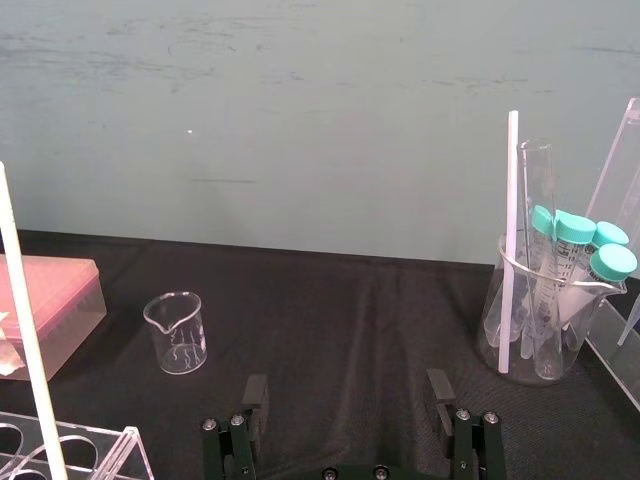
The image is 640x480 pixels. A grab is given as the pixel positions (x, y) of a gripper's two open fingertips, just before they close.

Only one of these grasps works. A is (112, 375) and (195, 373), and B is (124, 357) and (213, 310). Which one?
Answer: B

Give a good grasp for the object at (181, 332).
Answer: [[135, 349], [220, 327]]

